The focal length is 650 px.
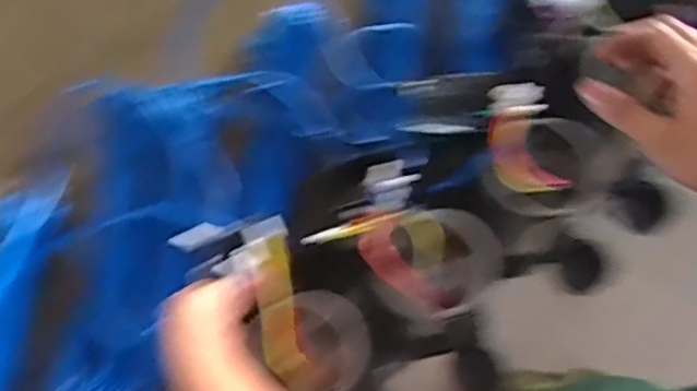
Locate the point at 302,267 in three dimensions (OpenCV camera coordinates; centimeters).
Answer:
(-4.2, 6.5, 59.3)

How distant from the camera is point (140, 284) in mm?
670

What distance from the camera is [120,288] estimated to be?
0.673 m

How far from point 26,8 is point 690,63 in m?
1.188

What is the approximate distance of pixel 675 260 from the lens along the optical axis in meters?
0.669

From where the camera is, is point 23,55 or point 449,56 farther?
point 23,55

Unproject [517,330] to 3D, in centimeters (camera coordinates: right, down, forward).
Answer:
(19.3, 15.5, 74.3)

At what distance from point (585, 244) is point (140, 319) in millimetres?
473

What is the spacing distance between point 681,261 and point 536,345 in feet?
0.592

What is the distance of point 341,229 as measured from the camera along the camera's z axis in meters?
0.576

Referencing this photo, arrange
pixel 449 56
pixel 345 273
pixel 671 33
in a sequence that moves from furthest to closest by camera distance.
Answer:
pixel 449 56 → pixel 345 273 → pixel 671 33

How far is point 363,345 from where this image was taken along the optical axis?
1.712 feet

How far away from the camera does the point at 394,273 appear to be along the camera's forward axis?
1.723 ft

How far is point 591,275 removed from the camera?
702mm

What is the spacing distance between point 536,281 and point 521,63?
24.7 cm

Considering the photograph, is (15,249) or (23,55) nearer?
(15,249)

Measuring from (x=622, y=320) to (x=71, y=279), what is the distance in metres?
0.587

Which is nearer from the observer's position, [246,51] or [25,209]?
[25,209]

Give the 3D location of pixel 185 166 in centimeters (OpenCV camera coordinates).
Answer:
(-17.7, -3.1, 70.4)

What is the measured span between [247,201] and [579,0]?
1.303ft

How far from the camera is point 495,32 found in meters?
0.754

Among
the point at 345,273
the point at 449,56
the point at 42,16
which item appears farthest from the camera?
the point at 42,16

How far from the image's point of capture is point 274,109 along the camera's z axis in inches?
28.82
